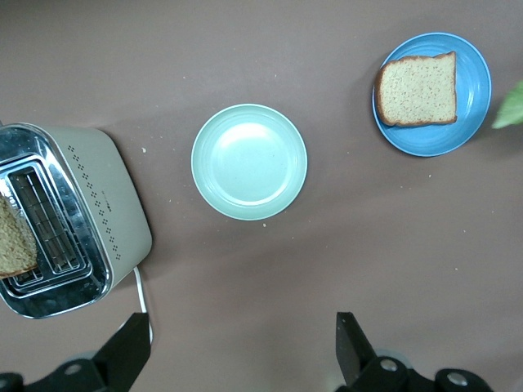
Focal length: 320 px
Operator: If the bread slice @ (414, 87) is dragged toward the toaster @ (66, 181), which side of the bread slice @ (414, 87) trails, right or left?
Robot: Right
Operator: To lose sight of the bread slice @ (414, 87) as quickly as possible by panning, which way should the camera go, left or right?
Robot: Left
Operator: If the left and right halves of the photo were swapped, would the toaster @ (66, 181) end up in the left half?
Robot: No
